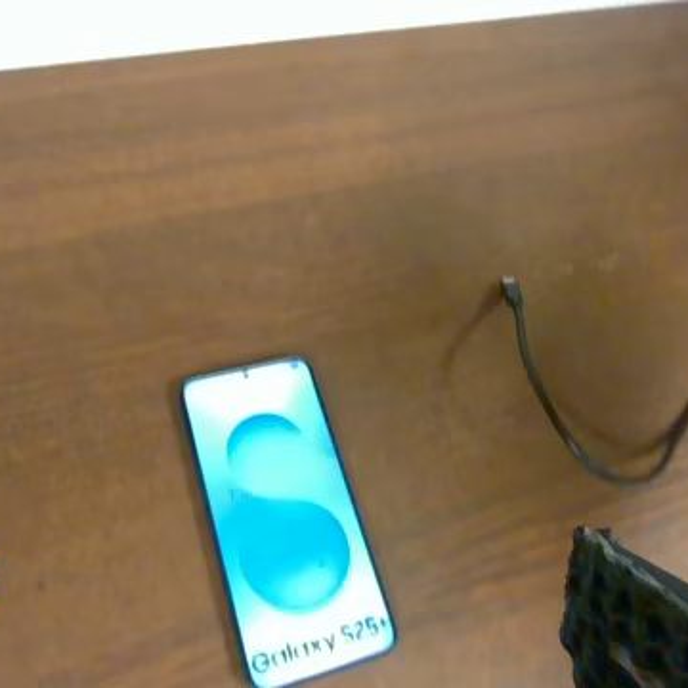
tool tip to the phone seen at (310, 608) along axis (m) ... 0.14
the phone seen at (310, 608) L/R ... right
